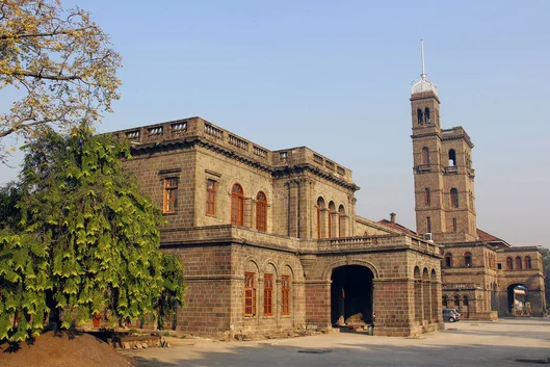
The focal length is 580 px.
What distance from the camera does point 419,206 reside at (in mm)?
71254

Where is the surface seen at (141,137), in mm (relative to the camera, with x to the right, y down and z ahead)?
(-6982, -2401, 30490)

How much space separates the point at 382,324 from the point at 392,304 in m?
1.26

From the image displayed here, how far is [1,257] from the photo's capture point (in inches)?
607

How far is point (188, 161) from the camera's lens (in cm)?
2859

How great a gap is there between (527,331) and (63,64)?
109 ft

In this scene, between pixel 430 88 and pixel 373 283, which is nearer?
pixel 373 283

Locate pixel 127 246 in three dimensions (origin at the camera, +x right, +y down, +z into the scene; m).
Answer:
(-4.53, 1.95, 17.91)

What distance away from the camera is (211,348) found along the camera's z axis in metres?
22.1

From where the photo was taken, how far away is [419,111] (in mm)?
72757

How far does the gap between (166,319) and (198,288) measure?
6.59ft

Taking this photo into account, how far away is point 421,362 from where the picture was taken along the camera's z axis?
1870 centimetres

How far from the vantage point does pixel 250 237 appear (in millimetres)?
27493

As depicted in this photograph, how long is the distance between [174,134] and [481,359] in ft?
57.7

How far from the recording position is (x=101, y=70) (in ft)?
54.3

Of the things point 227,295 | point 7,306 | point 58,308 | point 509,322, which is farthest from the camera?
point 509,322

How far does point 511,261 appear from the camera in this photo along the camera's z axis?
7075 centimetres

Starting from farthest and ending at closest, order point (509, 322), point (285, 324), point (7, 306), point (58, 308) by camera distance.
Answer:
point (509, 322)
point (285, 324)
point (58, 308)
point (7, 306)

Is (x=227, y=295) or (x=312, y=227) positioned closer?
(x=227, y=295)

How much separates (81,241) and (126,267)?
1.81 metres

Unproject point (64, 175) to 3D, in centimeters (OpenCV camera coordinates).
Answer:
(-636, -25, 1764)

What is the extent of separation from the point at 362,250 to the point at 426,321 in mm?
6223

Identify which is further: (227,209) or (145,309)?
(227,209)
